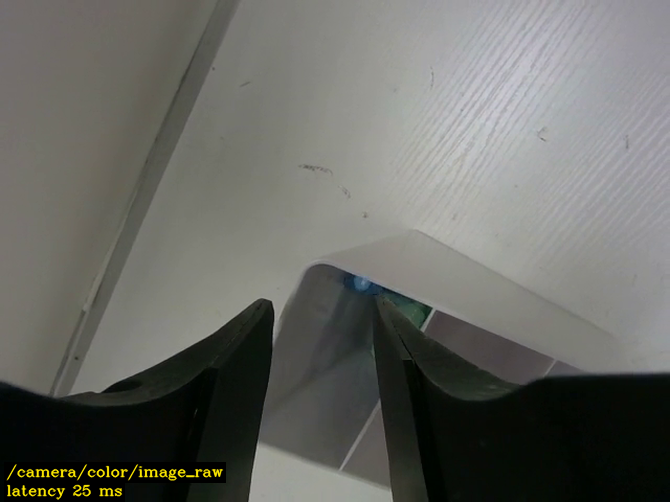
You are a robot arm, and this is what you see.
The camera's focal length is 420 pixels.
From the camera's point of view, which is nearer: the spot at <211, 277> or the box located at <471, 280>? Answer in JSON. {"value": "box located at <471, 280>"}
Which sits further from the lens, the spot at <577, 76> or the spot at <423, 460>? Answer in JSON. {"value": "spot at <577, 76>"}
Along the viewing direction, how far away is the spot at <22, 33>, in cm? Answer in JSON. {"value_cm": 23.6}
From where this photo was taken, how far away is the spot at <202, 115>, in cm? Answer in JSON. {"value_cm": 33.2}
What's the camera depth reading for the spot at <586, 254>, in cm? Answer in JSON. {"value_cm": 23.4}
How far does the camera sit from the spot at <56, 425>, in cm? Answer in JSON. {"value_cm": 3.9}
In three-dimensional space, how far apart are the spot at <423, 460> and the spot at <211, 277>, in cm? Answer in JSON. {"value_cm": 31.9}
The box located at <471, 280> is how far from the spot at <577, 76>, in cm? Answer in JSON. {"value_cm": 12.7}
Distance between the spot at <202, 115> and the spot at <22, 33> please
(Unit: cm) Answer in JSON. {"value_cm": 12.1}
